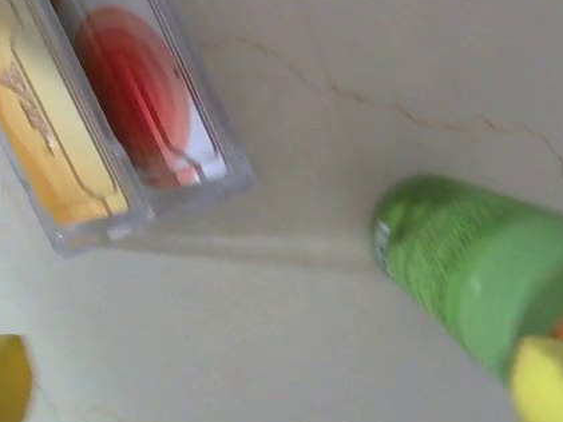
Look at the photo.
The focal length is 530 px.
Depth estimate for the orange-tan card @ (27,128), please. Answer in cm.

17.4 centimeters

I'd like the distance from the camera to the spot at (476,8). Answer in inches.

8.3 inches

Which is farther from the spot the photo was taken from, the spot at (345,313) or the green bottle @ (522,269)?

the spot at (345,313)

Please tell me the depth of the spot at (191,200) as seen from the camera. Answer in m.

0.165 meters

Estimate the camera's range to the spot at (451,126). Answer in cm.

21.9 centimeters

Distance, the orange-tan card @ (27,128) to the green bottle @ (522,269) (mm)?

158 millimeters

